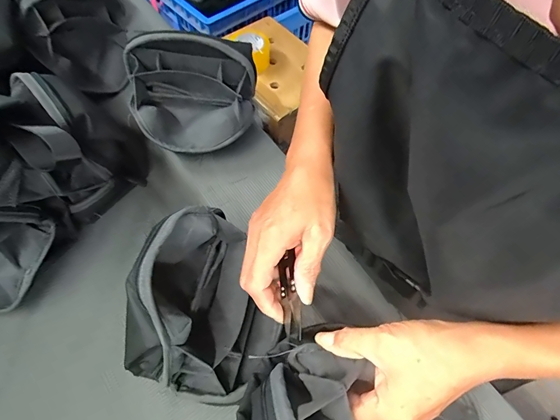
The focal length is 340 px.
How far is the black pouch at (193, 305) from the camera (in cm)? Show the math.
Endpoints: (202, 205), (202, 402)
Real span ≈ 18.7 cm
Apparent span = 402 − 205 = 197 px
Depth = focal length × real span / apparent span = 340 × 18.7 / 197 = 32.3 cm
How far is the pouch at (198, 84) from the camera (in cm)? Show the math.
Endpoints: (129, 88), (254, 88)
Real span ≈ 16.8 cm
Apparent span = 254 − 129 = 125 px
Depth = focal length × real span / apparent span = 340 × 16.8 / 125 = 45.7 cm
